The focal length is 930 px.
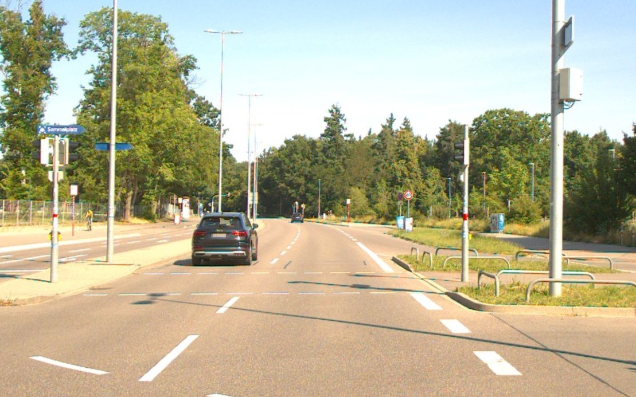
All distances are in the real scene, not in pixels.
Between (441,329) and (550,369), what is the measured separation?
3.11 metres

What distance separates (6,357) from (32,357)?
0.90 ft

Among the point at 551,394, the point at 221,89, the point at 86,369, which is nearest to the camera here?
the point at 551,394

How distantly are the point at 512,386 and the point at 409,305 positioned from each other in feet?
23.4

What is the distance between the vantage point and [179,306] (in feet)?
51.2

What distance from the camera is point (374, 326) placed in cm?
1238

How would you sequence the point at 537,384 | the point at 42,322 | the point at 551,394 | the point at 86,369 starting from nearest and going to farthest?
the point at 551,394, the point at 537,384, the point at 86,369, the point at 42,322

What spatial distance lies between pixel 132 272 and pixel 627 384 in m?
18.4

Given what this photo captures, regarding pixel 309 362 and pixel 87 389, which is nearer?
pixel 87 389

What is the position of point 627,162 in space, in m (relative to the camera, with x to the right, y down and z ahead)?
(16.18, -1.81, 47.87)

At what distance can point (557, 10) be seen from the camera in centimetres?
1603

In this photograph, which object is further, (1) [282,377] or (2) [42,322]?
(2) [42,322]

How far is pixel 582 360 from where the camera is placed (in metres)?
9.45

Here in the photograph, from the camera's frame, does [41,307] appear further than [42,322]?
Yes

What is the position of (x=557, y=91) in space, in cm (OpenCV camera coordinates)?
(416, -177, 1600)

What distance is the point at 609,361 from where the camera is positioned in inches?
373

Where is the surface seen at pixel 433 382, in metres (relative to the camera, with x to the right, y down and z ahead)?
(1.05, 1.59, 8.32)

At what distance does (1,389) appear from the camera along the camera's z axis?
8163 millimetres

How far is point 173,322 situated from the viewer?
42.8ft

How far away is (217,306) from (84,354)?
555 centimetres

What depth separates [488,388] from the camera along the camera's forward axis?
26.7 ft

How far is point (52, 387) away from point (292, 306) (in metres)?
7.41

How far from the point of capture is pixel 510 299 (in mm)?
14843
